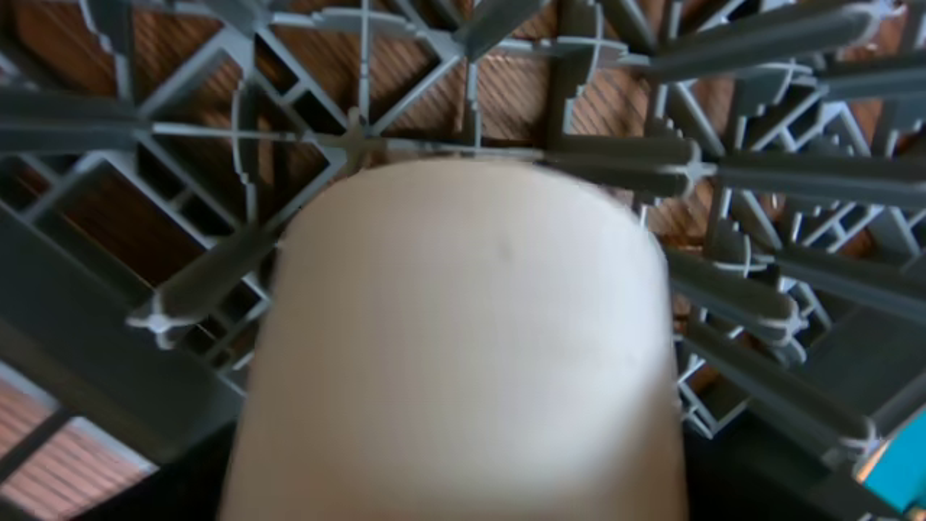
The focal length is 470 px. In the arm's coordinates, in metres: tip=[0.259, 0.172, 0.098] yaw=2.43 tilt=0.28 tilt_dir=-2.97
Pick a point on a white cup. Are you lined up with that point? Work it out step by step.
White cup: at (463, 333)
Where the gripper would land: (420, 294)
Error right in the image ≈ -0.004 m
Error up in the image ≈ 0.031 m, ignoring height (the point only appears below the landing spot because of the viewpoint)
Image right, in the arm's axes = (cos(yaw), sin(yaw)) = (cos(2.43), sin(2.43)) = (-0.757, 0.653)
Image up, in the arm's axes = (-sin(yaw), cos(yaw)) = (-0.653, -0.757)
Move = error right * image right + error up * image up = -0.004 * (-0.757, 0.653) + 0.031 * (-0.653, -0.757) = (-0.017, -0.026) m
Target = tip + move = (0.259, 0.172) + (-0.017, -0.026) = (0.242, 0.146) m
Length of the move = sqrt((-0.017)^2 + (-0.026)^2) = 0.031 m
Lined up (within 0.02 m)? 0.031 >= 0.02, so no
